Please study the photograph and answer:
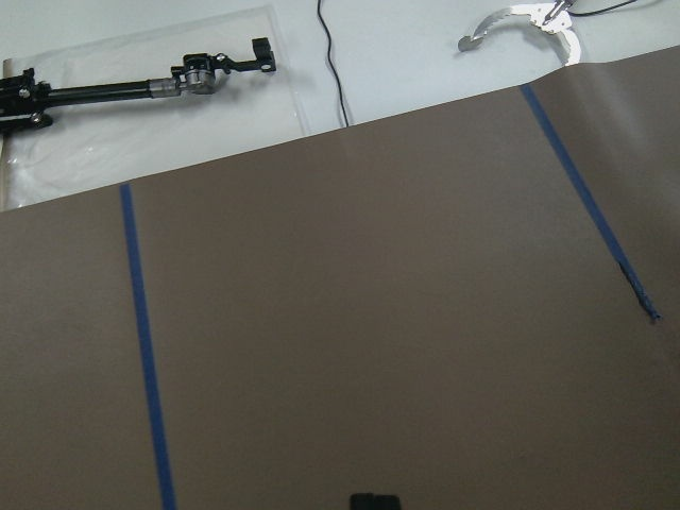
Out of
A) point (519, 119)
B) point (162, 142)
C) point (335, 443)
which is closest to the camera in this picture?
point (335, 443)

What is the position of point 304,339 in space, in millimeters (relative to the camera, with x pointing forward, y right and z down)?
(390, -28, 64)

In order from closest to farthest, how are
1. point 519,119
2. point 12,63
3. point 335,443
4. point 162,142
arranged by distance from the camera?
point 335,443 < point 519,119 < point 162,142 < point 12,63

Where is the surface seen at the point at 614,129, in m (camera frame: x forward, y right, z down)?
(0.442, 0.246, -0.115)

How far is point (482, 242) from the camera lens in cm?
41.1

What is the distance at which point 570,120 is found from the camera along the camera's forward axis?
1.473 feet

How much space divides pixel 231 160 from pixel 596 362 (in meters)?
0.348

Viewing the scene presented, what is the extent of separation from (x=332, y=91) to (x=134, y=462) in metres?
0.403

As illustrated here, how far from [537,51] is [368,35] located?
189mm

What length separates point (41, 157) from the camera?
1.746 feet

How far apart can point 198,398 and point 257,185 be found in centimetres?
18.7

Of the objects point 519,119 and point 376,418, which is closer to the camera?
point 376,418

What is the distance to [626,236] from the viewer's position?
40.8cm

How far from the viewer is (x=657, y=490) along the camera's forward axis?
0.338m

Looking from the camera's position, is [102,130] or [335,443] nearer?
[335,443]

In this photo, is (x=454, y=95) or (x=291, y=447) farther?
(x=454, y=95)

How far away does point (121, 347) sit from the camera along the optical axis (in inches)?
15.47

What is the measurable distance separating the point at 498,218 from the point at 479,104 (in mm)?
117

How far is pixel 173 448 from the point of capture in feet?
1.196

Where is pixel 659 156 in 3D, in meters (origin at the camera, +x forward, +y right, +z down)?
(0.431, 0.279, -0.089)

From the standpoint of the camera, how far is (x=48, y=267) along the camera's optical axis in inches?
16.58

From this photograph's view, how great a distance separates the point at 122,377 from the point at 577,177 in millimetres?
411

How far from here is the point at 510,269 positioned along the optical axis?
15.82 inches
